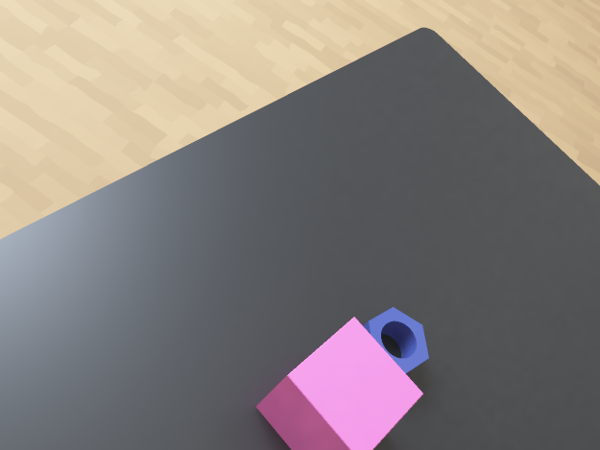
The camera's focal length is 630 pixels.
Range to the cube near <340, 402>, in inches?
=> About 10.5 inches
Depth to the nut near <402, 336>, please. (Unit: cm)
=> About 34.1 centimetres
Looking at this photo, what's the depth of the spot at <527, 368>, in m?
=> About 0.369 metres
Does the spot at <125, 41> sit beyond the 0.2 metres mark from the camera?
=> Yep
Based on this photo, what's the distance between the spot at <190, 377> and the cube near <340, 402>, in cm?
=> About 7.5 centimetres
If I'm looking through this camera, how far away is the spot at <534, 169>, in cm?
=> About 47.1 centimetres
